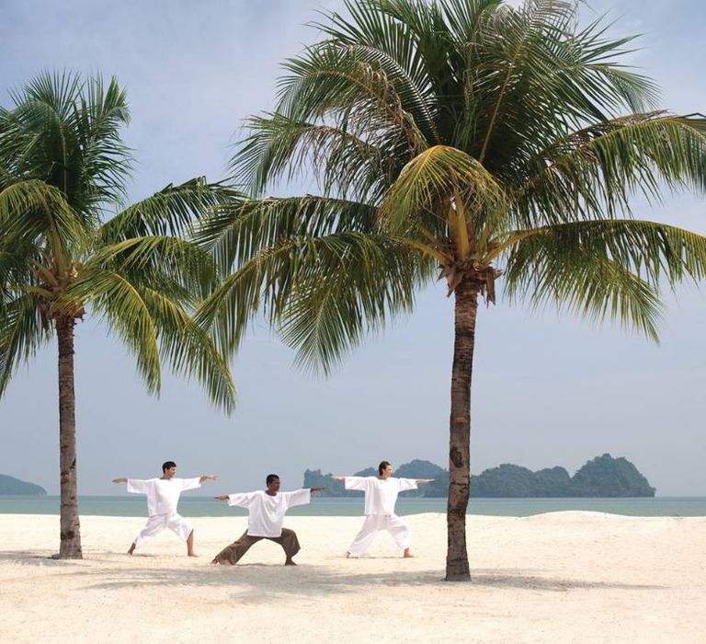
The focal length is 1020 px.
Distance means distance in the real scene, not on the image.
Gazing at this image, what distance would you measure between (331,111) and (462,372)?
135 inches

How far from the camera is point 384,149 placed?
1211cm

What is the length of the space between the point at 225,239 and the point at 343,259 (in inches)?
58.2

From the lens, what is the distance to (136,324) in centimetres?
1329

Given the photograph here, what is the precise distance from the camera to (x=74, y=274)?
1459 cm

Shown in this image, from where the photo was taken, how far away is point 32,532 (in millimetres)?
20250

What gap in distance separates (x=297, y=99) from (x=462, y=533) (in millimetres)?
5375

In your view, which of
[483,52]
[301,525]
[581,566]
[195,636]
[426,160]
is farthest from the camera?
[301,525]

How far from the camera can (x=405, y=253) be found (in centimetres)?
1236

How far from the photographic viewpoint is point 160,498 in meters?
15.2

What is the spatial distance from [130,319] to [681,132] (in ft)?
23.3

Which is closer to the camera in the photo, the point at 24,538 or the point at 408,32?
the point at 408,32

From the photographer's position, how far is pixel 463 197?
11.3 meters

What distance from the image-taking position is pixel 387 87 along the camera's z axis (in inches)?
444

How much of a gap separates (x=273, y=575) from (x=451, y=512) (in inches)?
93.9

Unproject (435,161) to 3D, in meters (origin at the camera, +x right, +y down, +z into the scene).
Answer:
(0.81, -1.59, 10.04)

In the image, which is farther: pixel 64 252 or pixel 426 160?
pixel 64 252

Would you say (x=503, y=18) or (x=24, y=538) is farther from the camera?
(x=24, y=538)

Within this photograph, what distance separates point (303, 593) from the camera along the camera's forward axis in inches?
414

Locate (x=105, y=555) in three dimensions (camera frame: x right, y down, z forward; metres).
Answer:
(-3.78, 3.56, 15.50)

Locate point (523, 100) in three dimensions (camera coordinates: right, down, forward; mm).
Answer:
(1931, -2504, 11500)

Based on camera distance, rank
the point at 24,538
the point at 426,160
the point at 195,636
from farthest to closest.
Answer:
the point at 24,538 → the point at 426,160 → the point at 195,636

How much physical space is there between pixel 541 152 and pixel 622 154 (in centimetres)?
92
